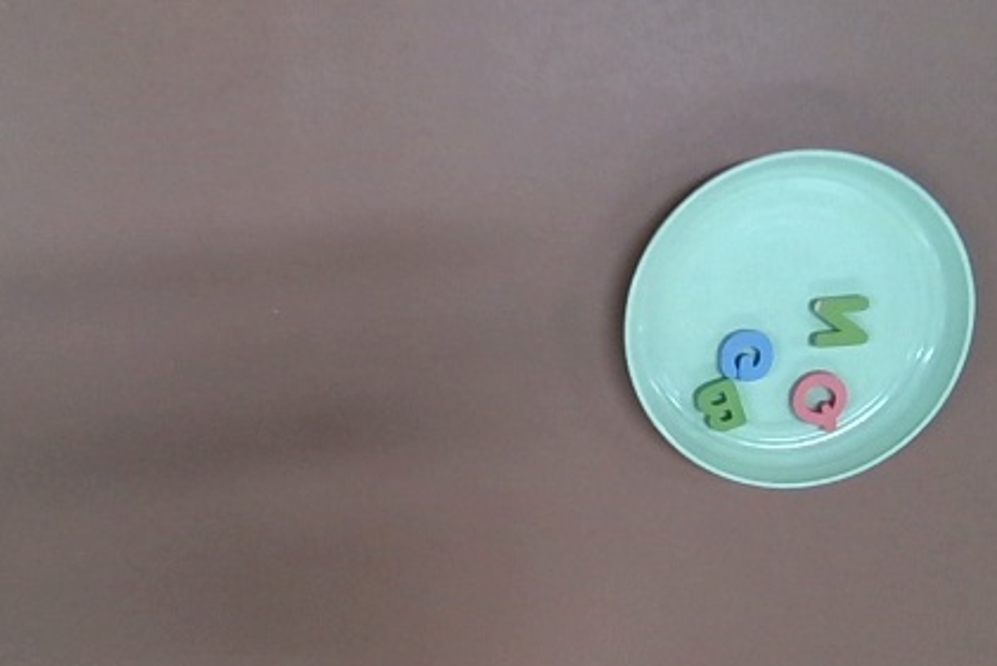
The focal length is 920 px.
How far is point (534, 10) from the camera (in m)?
0.513
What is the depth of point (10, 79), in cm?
53.7
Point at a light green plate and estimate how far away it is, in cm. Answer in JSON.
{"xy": [794, 228], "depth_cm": 53.4}
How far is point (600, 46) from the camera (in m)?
0.516
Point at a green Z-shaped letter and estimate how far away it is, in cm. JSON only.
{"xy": [841, 335], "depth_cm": 54.6}
